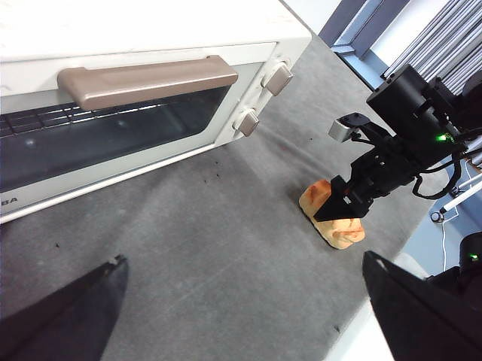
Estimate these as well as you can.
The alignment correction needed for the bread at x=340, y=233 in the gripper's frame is 13.0 cm right and 16.5 cm down.
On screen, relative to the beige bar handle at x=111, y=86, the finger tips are lower.
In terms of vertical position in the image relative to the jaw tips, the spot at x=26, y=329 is further down.
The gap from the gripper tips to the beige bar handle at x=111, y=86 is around 14.3 cm.
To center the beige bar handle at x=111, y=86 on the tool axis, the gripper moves 8.2 cm left and 5.2 cm up.
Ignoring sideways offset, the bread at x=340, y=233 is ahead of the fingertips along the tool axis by 31.7 cm.
